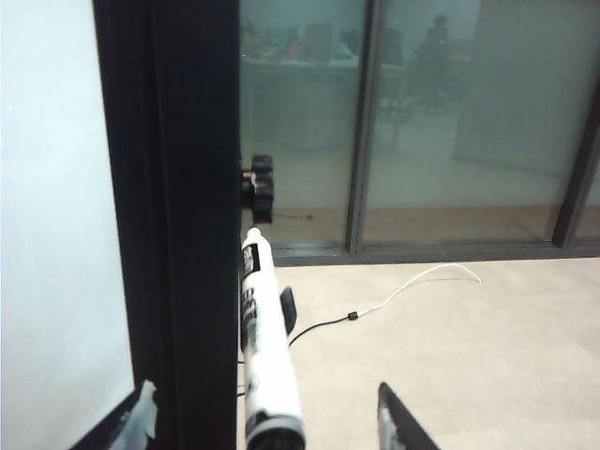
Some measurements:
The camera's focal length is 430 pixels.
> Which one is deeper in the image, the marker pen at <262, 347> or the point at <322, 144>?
point at <322, 144>
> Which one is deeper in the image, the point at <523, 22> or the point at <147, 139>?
point at <523, 22>
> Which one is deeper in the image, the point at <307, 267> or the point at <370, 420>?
point at <307, 267>
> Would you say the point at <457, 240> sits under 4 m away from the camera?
Yes
